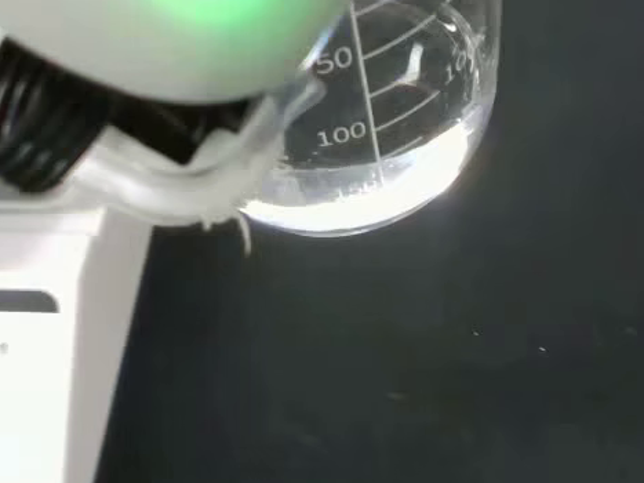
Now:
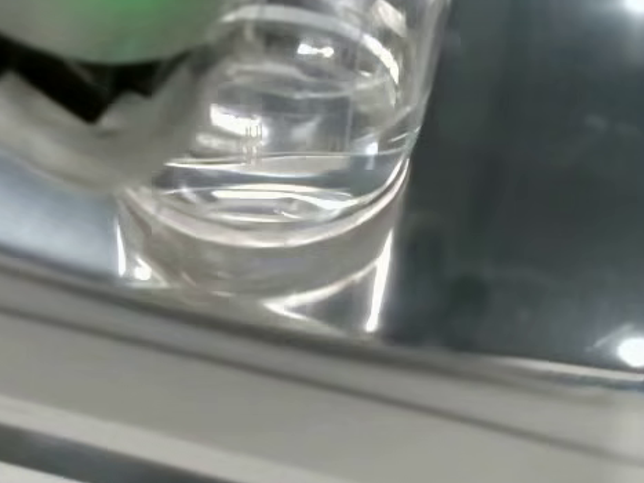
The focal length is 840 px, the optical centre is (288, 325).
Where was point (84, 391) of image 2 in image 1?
out of view
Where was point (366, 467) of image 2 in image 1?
out of view
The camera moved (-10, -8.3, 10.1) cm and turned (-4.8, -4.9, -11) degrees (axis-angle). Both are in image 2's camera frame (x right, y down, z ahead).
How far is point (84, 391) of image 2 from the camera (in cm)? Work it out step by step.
Same point in image 1: out of view, so can't triangulate
Estimated depth ≈ 15.7 cm
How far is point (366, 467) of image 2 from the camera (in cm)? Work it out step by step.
Same point in image 1: out of view, so can't triangulate
Estimated depth ≈ 15.0 cm
